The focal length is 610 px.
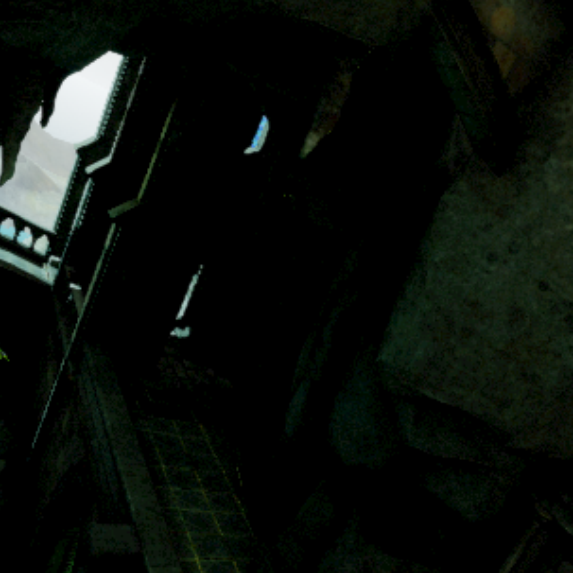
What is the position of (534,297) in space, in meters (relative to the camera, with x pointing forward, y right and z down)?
(7.85, 3.39, 0.15)

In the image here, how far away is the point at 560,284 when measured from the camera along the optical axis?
7586 mm

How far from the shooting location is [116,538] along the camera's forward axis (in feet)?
41.5

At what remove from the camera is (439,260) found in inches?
338

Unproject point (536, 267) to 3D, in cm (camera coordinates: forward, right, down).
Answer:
(777, 336, -25)

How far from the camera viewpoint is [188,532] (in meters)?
14.7

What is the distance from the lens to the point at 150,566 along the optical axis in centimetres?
1214

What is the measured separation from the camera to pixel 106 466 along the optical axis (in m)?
16.2

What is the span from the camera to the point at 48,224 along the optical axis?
7804 cm

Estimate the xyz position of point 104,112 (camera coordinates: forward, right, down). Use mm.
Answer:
(28795, -7324, -7083)

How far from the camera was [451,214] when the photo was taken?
8.39 metres

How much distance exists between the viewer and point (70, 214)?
29633 mm
